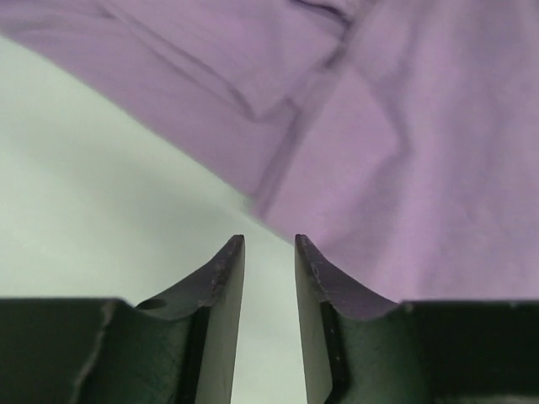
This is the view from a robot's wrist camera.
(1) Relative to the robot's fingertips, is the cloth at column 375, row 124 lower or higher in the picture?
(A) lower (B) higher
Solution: B
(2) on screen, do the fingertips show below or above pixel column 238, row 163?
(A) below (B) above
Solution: A
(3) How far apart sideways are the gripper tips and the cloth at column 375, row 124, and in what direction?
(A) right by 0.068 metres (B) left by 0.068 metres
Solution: A
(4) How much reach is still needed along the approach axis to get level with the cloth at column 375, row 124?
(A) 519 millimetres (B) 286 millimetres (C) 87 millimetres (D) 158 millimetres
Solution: C
